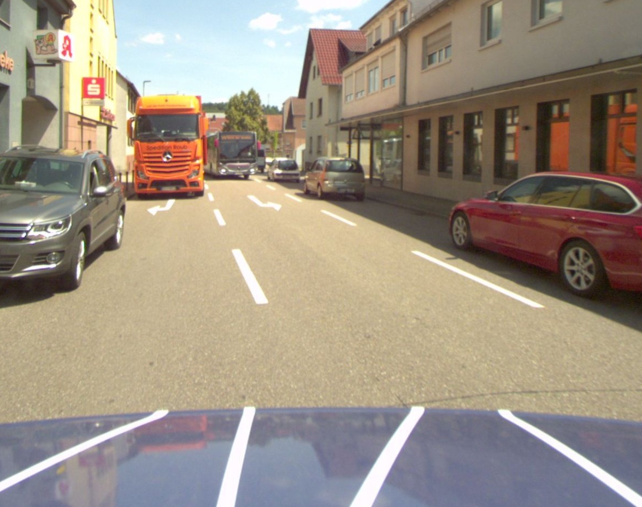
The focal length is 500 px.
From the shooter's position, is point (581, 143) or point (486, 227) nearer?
point (486, 227)

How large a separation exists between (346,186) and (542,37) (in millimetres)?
7405

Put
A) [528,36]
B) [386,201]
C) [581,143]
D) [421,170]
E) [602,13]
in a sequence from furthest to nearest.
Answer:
[421,170]
[386,201]
[528,36]
[581,143]
[602,13]

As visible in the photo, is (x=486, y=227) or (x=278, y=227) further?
(x=278, y=227)

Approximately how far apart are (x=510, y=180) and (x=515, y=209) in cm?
783

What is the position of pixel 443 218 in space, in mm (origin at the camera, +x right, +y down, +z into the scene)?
(3151, -991, 13867)

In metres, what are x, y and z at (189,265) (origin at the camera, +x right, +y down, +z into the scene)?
(-2.06, 0.19, 7.62)

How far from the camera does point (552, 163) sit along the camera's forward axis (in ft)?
43.8

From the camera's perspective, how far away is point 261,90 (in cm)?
7385

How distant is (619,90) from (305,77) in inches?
1364

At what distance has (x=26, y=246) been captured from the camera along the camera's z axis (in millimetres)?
4927

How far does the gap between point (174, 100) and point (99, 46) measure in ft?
21.2

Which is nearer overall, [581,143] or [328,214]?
[581,143]

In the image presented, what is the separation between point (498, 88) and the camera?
47.5 ft

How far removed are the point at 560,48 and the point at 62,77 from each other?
1367 cm

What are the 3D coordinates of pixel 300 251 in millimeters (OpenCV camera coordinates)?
(-407, -56, 8595)

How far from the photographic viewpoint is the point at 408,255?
875 cm

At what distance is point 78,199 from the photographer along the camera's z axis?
6.03m

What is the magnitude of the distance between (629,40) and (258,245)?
819 centimetres

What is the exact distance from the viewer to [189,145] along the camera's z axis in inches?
666

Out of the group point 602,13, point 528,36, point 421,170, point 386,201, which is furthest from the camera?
point 421,170

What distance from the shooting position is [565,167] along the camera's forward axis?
44.3ft

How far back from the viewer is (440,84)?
17908 mm
